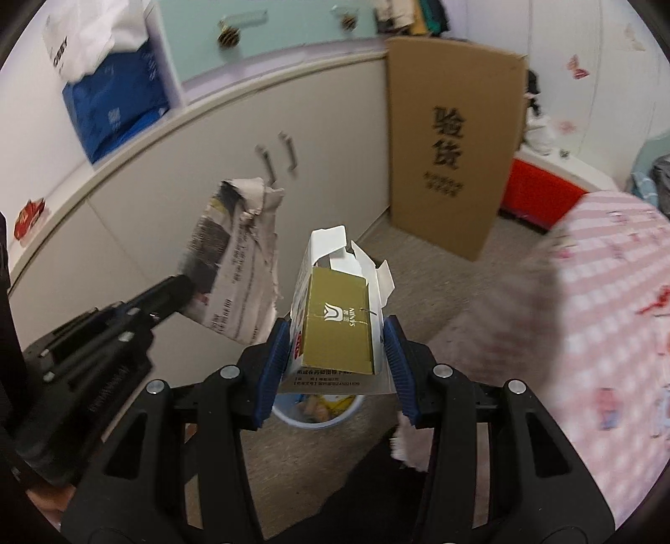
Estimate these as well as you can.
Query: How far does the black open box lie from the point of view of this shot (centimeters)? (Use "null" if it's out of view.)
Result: null
Query: Is there a red box in this image?
Result: Yes.
